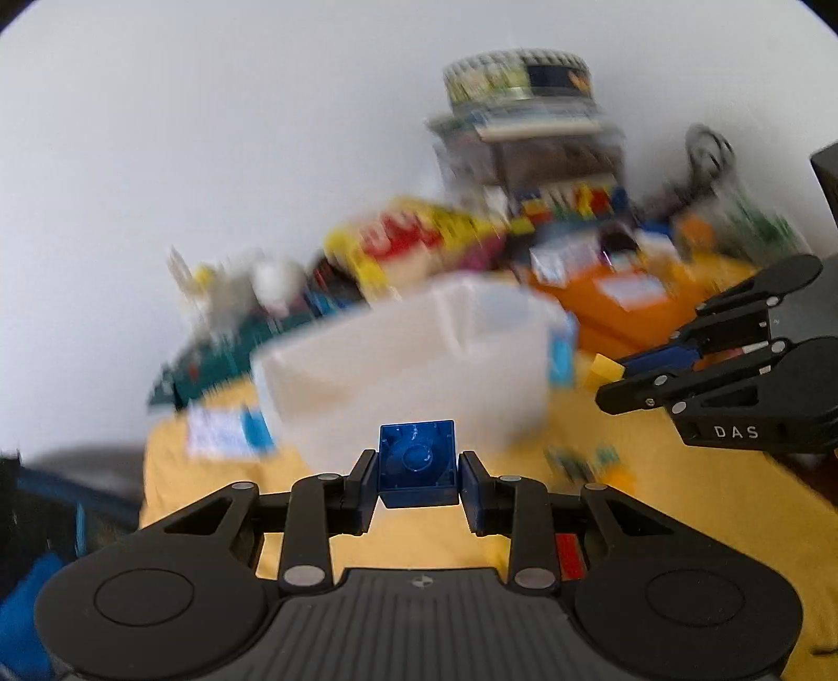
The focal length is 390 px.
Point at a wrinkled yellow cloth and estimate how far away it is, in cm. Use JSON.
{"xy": [737, 497], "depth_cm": 24.6}
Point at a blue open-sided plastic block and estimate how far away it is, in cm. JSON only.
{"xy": [417, 454], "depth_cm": 13.8}
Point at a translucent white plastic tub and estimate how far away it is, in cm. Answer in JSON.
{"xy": [339, 381], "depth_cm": 43.0}
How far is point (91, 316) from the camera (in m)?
0.56
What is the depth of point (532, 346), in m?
0.33
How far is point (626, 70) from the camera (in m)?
0.50
